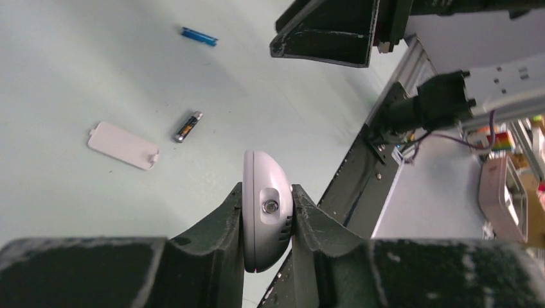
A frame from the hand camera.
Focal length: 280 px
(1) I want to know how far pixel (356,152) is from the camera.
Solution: 477 mm
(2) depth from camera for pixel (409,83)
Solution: 636 mm
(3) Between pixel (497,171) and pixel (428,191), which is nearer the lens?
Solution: pixel (428,191)
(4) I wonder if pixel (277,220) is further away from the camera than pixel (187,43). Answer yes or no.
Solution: no
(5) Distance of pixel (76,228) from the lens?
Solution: 235 mm
